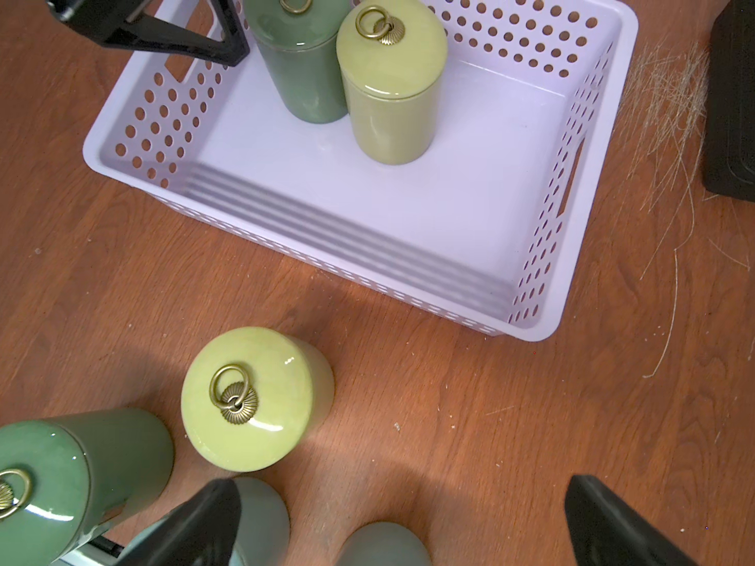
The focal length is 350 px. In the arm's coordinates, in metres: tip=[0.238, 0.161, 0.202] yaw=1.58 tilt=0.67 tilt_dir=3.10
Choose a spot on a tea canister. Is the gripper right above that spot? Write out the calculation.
Tea canister: at (258, 390)
Where the gripper would land: (398, 421)
Error right in the picture ~ -0.082 m
Error up in the picture ~ 0.025 m
Picture right, in the arm's axes = (cos(yaw), sin(yaw)) = (cos(1.58), sin(1.58)) = (-0.009, 1.000)
Picture up, in the arm's axes = (-sin(yaw), cos(yaw)) = (-1.000, -0.009)
Move = error right * picture right + error up * picture up = -0.082 * (-0.009, 1.000) + 0.025 * (-1.000, -0.009) = (-0.024, -0.082) m
Target = tip + move = (0.238, 0.161) + (-0.024, -0.082) = (0.214, 0.079) m
Length of the move = sqrt((-0.024)**2 + (-0.082)**2) = 0.085 m
Lined up (within 0.02 m)? 0.085 >= 0.02, so no
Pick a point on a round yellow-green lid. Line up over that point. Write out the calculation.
Round yellow-green lid: at (391, 71)
Where the gripper would land: (398, 421)
Error right in the picture ~ -0.008 m
Error up in the picture ~ 0.225 m
Picture right, in the arm's axes = (cos(yaw), sin(yaw)) = (cos(1.58), sin(1.58)) = (-0.009, 1.000)
Picture up, in the arm's axes = (-sin(yaw), cos(yaw)) = (-1.000, -0.009)
Move = error right * picture right + error up * picture up = -0.008 * (-0.009, 1.000) + 0.225 * (-1.000, -0.009) = (-0.225, -0.010) m
Target = tip + move = (0.238, 0.161) + (-0.225, -0.010) = (0.013, 0.151) m
Length of the move = sqrt((-0.225)**2 + (-0.010)**2) = 0.225 m
Lined up already (within 0.02 m)? 0.225 >= 0.02, so no
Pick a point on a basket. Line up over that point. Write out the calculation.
Basket: at (457, 232)
Where the gripper would land: (398, 421)
Error right in the picture ~ 0.051 m
Error up in the picture ~ 0.153 m
Picture right, in the arm's axes = (cos(yaw), sin(yaw)) = (cos(1.58), sin(1.58)) = (-0.009, 1.000)
Picture up, in the arm's axes = (-sin(yaw), cos(yaw)) = (-1.000, -0.009)
Move = error right * picture right + error up * picture up = 0.051 * (-0.009, 1.000) + 0.153 * (-1.000, -0.009) = (-0.153, 0.050) m
Target = tip + move = (0.238, 0.161) + (-0.153, 0.050) = (0.085, 0.211) m
Length of the move = sqrt((-0.153)**2 + 0.050**2) = 0.161 m
Lined up already (within 0.02 m)? 0.161 >= 0.02, so no
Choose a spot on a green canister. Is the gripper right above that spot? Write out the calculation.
Green canister: at (53, 480)
Where the gripper would land: (398, 421)
Error right in the picture ~ -0.190 m
Error up in the picture ~ -0.021 m
Picture right, in the arm's axes = (cos(yaw), sin(yaw)) = (cos(1.58), sin(1.58)) = (-0.009, 1.000)
Picture up, in the arm's axes = (-sin(yaw), cos(yaw)) = (-1.000, -0.009)
Move = error right * picture right + error up * picture up = -0.190 * (-0.009, 1.000) + (-0.021) * (-1.000, -0.009) = (0.023, -0.190) m
Target = tip + move = (0.238, 0.161) + (0.023, -0.190) = (0.261, -0.029) m
Length of the move = sqrt(0.023**2 + (-0.190)**2) = 0.191 m
Lined up (within 0.02 m)? 0.191 >= 0.02, so no
